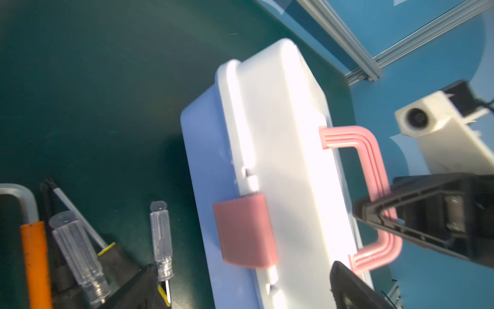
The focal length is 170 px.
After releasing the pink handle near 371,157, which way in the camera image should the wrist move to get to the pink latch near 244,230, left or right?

left

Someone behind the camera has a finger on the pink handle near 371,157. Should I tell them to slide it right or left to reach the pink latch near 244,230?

left

